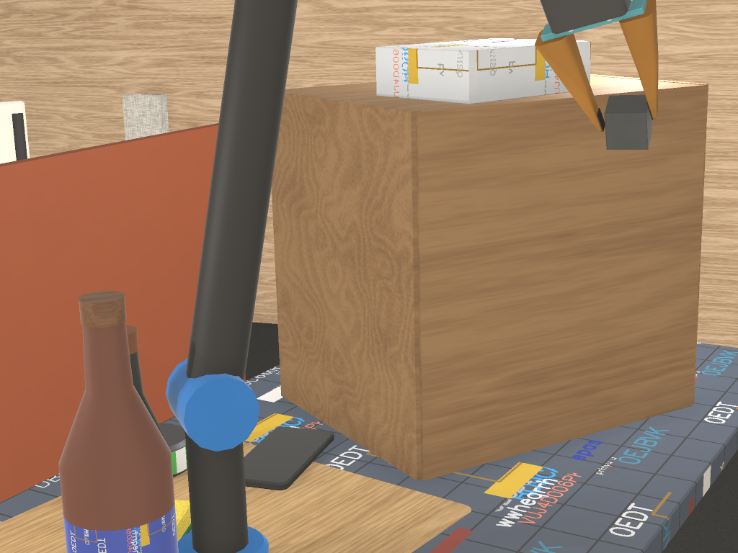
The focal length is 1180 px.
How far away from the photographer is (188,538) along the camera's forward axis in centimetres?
102.0

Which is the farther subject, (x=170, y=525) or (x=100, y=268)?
(x=100, y=268)

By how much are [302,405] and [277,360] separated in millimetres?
2202

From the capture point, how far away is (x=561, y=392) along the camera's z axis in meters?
1.283

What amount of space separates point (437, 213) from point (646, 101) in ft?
0.743

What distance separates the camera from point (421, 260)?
1.152 m

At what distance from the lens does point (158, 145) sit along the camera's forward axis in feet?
5.995

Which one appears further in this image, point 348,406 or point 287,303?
point 287,303

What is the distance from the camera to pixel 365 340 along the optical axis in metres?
1.260

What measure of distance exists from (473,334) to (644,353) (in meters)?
0.247

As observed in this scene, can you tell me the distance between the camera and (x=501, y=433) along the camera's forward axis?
125.1cm

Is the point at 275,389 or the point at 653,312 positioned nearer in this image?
the point at 653,312

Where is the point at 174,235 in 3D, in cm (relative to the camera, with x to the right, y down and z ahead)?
(-31.1, -6.5, 188.1)

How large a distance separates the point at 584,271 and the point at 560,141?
148mm

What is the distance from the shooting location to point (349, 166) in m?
1.232

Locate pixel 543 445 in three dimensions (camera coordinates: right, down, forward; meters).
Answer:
(0.191, 0.184, 1.286)

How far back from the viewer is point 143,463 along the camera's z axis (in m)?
0.785

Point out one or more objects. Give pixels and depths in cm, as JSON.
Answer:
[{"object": "cube", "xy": [628, 122], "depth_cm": 104.7}, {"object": "bottle", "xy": [114, 448], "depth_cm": 77.8}]
